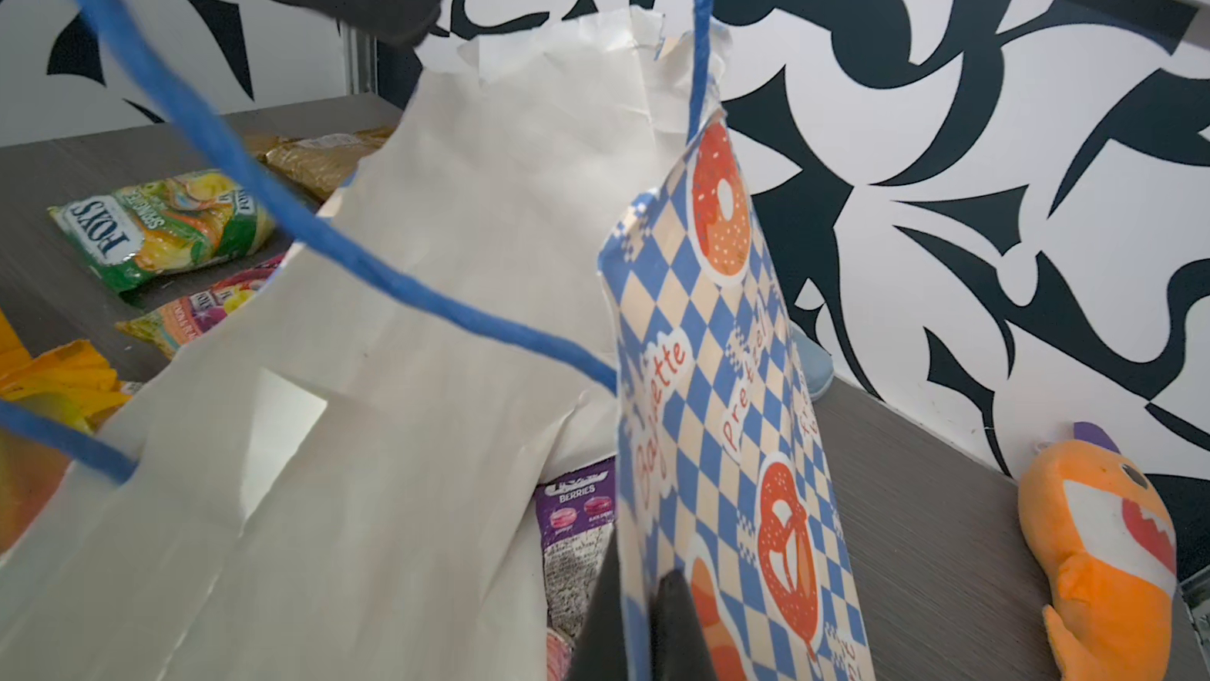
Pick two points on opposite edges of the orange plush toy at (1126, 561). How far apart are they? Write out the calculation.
Real span ≈ 10.3 cm
Edges: (1048, 577), (1173, 553)
Span in pixels = √((1173 − 1048)² + (577 − 553)²) = 127 px
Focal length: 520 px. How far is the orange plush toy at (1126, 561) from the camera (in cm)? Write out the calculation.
Depth = focal length × real span / span in pixels = 520 × 10.3 / 127 = 42.2 cm
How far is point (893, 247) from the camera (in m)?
0.546
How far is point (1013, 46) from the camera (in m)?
0.439
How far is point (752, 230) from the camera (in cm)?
15.1
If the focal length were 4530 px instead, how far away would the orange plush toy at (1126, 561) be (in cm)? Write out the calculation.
Depth = focal length × real span / span in pixels = 4530 × 10.3 / 127 = 367.4 cm
